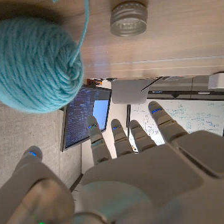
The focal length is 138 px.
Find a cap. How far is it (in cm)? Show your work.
Pixel: (129, 18)
Endpoints: (110, 18), (147, 18)
Apparent size = 147 - 110 = 37 px
True size ≈ 3.5 cm
Depth = focal length × true size / apparent size = 138 × 3.5 / 37 = 13.1 cm
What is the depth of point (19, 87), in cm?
13.9
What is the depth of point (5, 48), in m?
0.13
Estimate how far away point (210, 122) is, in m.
1.75
